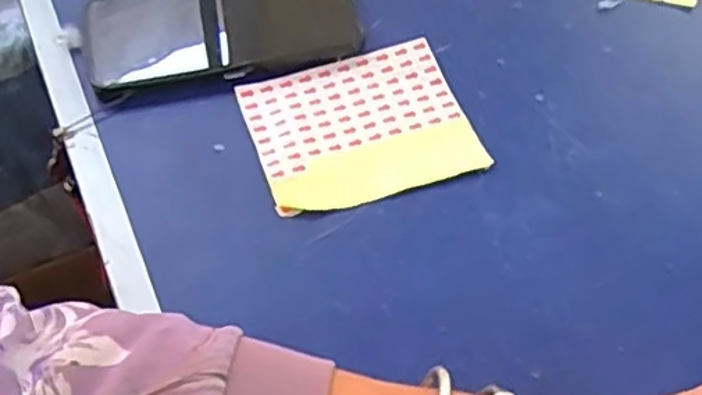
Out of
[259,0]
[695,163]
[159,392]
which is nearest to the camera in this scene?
[159,392]

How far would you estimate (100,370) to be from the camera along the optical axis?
0.968 feet

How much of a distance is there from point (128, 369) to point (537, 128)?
0.273 meters

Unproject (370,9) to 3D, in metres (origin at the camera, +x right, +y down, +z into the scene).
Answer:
(0.011, -0.120, 0.509)

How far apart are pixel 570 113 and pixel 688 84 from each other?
76mm

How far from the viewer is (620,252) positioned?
0.420 metres

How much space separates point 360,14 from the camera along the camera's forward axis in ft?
1.670

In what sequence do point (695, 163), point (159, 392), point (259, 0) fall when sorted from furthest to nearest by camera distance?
point (259, 0)
point (695, 163)
point (159, 392)

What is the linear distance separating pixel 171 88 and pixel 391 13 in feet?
0.485

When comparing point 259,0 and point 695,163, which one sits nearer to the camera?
point 695,163

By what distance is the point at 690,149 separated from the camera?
0.457 m

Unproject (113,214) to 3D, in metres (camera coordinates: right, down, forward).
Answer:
(-0.129, 0.010, 0.413)

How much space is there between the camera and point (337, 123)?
1.490ft

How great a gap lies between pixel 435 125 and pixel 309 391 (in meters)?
0.202

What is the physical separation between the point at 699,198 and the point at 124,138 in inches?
12.65

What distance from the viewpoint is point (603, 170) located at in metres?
0.447

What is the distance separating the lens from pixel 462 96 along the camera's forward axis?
474 millimetres

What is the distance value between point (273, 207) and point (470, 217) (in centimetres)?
10.6

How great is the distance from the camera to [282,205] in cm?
41.8

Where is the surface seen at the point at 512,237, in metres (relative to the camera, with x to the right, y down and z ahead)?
(0.084, 0.021, 0.419)

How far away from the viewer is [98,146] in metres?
0.437

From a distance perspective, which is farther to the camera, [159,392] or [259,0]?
[259,0]
